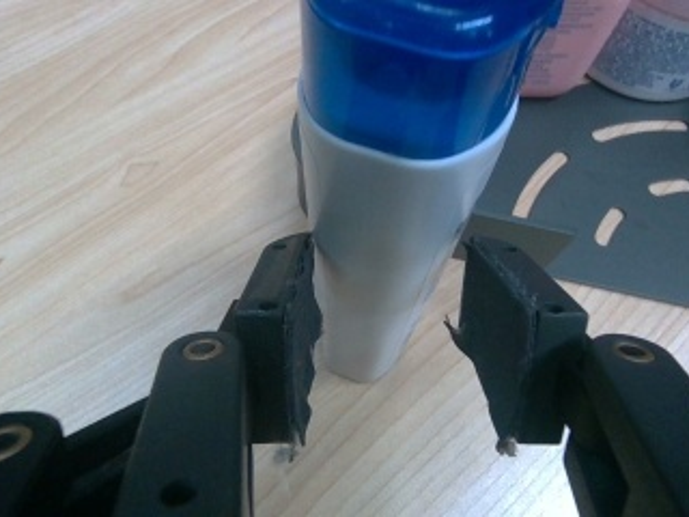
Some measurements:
At what distance from the camera does pixel (35,257) appear? Tell me briefly.
=> The depth is 21.6 centimetres.
At what distance from the camera does pixel (235,250) appear? Tell me briefly.
=> The depth is 22.0 centimetres.
At what distance from the camera does pixel (11,360) appear? Tell me briefly.
=> The depth is 19.5 centimetres.
At what distance from the camera does pixel (677,337) appear? Tell me briefly.
=> The depth is 20.5 centimetres.
At what distance from the camera does pixel (74,52) appear? Tell me briefly.
=> The depth is 27.4 centimetres.
